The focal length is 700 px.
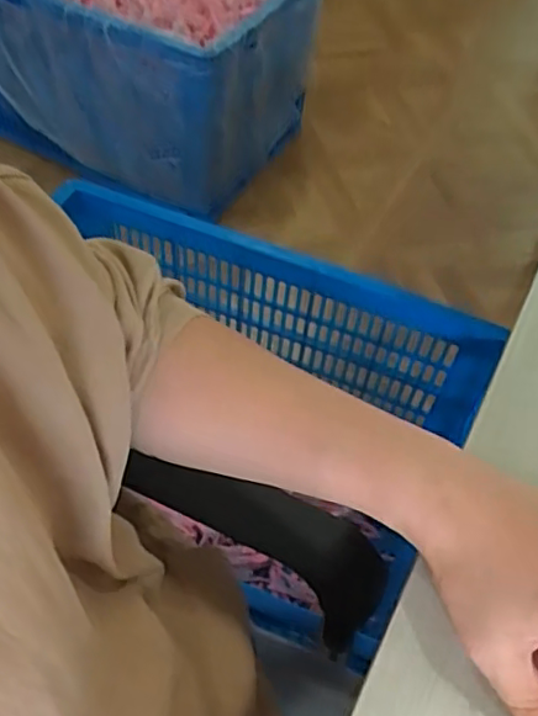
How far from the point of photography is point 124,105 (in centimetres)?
121.9

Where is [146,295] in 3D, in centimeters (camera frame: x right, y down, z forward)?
(-6.4, -3.2, 36.5)

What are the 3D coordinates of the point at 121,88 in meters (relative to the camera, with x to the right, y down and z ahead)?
(-0.244, -0.442, 1.196)

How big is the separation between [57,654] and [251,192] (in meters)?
1.253

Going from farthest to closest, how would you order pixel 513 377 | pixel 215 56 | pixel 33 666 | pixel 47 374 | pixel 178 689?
pixel 215 56, pixel 513 377, pixel 178 689, pixel 47 374, pixel 33 666

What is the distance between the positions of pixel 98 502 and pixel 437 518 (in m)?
0.154

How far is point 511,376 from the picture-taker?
428 mm

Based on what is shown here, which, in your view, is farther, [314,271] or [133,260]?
[314,271]

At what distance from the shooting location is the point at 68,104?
1284 millimetres

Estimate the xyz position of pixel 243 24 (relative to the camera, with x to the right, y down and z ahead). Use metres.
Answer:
(-0.038, -0.493, 1.090)

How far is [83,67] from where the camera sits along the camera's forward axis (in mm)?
1219

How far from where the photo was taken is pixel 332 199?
139.0 cm

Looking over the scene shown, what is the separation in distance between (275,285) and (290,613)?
1.442ft

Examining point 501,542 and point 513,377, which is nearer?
point 501,542

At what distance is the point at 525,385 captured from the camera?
0.430 meters

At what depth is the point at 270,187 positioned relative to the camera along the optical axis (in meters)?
1.421

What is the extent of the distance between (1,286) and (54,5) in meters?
1.103

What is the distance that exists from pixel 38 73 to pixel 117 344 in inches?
44.67

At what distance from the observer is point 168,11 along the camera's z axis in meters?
1.122

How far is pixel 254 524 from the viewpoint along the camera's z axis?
460 mm

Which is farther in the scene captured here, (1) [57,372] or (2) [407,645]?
(2) [407,645]

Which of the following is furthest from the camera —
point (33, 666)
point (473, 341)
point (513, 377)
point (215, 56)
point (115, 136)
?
point (115, 136)

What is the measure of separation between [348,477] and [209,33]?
971 millimetres
